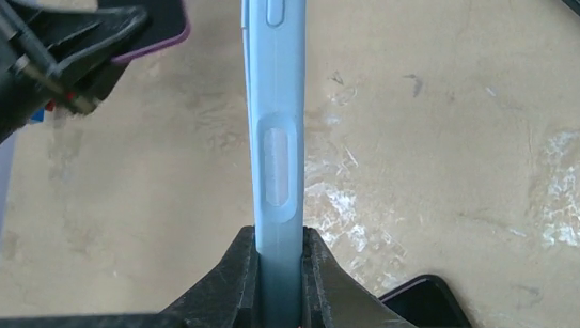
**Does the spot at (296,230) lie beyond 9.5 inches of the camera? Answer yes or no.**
No.

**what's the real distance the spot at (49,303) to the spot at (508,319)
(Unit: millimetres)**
Roughly 545 millimetres.

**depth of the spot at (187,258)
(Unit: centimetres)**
Around 46.5 centimetres.

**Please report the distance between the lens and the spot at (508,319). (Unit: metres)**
About 0.297 metres.

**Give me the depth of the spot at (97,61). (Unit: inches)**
Maybe 14.0 inches.

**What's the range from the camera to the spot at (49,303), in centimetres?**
I'd say 58.8 centimetres.

